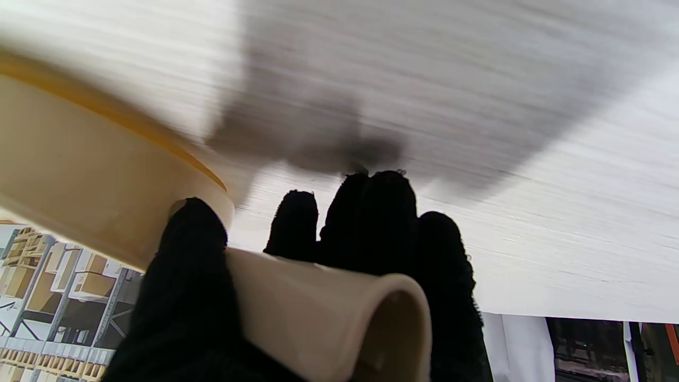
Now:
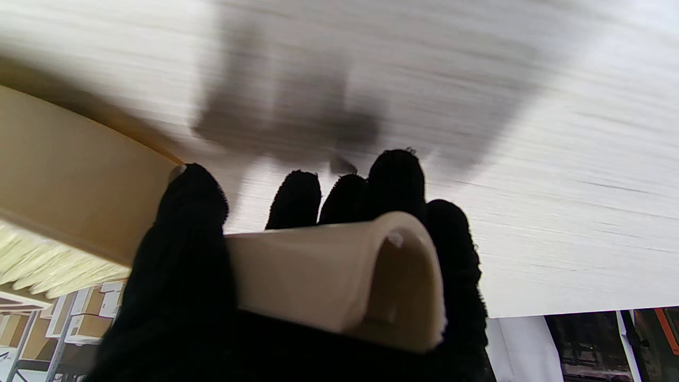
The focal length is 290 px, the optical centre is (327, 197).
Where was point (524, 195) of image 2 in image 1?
[575, 197]
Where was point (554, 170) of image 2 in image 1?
[626, 170]
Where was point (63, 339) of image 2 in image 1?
[67, 295]
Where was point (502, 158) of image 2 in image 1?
[561, 149]
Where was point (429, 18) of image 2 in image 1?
out of view
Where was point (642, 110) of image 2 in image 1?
out of view
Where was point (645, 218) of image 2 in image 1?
out of view
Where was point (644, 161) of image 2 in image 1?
out of view
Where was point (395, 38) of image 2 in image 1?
out of view
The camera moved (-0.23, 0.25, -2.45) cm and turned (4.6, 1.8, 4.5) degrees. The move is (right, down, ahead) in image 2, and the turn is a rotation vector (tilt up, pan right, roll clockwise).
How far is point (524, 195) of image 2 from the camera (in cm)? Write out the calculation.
In image 1: (575, 197)
Lens distortion: small
Without the rotation = (575, 197) rotated by (-4.6, -1.8, -4.5) degrees = (560, 201)
Disparity in x = 560 - 524 = 36 px
Pixels from centre = 560 - 327 = 233 px
Depth = (focal length * move right - pixels from centre * move ahead) / disparity = (290 * (-0.23) - 233 * (-2.45)) / 36 = (-66.7 - (-570.85)) / 36 = 504.15 / 36 = 14.0 cm
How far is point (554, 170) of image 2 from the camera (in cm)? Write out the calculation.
In image 1: (626, 170)
Lens distortion: small
Without the rotation = (626, 170) rotated by (-4.6, -1.8, -4.5) degrees = (604, 172)
Disparity in x = 604 - 554 = 50 px
Pixels from centre = 604 - 327 = 277 px
Depth = (focal length * move right - pixels from centre * move ahead) / disparity = (290 * (-0.23) - 277 * (-2.45)) / 50 = (-66.7 - (-678.65)) / 50 = 611.95 / 50 = 12.2 cm
